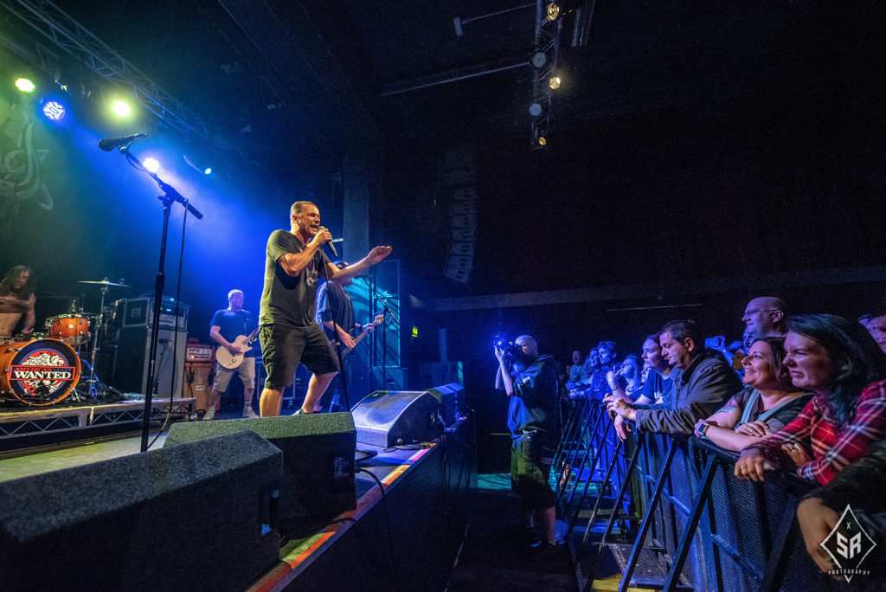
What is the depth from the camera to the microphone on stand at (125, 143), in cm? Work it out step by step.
Opposite edges: (97, 144), (146, 137)
Actual size across the view ≈ 33.2 cm
Size in pixels = √((146 - 97)² + (144 - 137)²) = 49 px
Focal length ≈ 360 px
Depth = focal length × actual size / size in pixels = 360 × 33.2 / 49 = 243.9 cm
